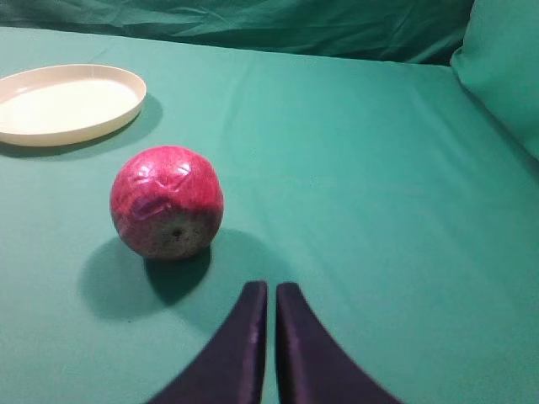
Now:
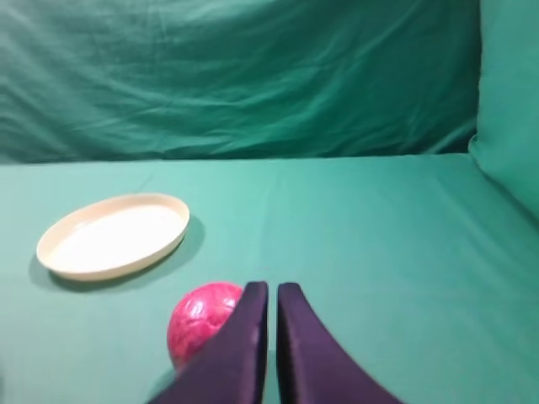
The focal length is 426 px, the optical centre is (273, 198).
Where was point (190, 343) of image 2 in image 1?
[136, 201]
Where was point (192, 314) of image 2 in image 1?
[140, 172]
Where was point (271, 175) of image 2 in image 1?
[242, 64]
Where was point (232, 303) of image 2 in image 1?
[187, 167]
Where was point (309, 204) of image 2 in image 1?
[280, 96]
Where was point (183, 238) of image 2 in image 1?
[137, 115]
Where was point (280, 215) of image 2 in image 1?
[247, 104]
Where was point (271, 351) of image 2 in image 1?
[225, 229]
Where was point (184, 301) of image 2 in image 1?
[132, 160]
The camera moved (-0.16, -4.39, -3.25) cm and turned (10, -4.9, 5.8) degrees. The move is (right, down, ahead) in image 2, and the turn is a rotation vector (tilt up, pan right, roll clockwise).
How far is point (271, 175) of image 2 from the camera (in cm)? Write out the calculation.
Match in image 1: (242, 64)
Lens distortion: small
With the camera's turn undone = (242, 64) rotated by (-10, 4.9, -5.8) degrees = (270, 144)
Shift in y = 144 - 175 = -31 px
Pixels from centre = 144 - 198 = -54 px
Depth = (focal length * move down - pixels from centre * move ahead) / shift = (426 * (-4.39) - (-54) * (-3.25)) / (-31) = (-1870.14 - 175.5) / (-31) = -2045.64 / (-31) = 66.0 cm
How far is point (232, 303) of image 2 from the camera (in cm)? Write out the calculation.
Match in image 1: (187, 167)
Lens distortion: small
With the camera's turn undone = (187, 167) rotated by (-10, 4.9, -5.8) degrees = (225, 248)
Shift in y = 248 - 303 = -55 px
Pixels from centre = 248 - 198 = 50 px
Depth = (focal length * move down - pixels from centre * move ahead) / shift = (426 * (-4.39) - 50 * (-3.25)) / (-55) = (-1870.14 - (-162.5)) / (-55) = -1707.64 / (-55) = 31.0 cm
